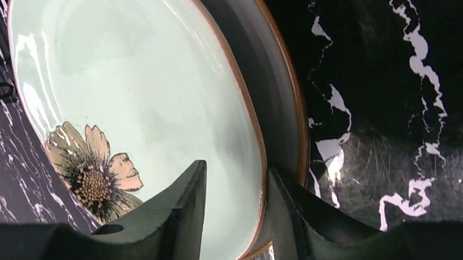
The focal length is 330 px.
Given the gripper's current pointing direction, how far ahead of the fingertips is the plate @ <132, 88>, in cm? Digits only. 5.5
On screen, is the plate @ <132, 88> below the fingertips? no
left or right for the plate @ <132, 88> left
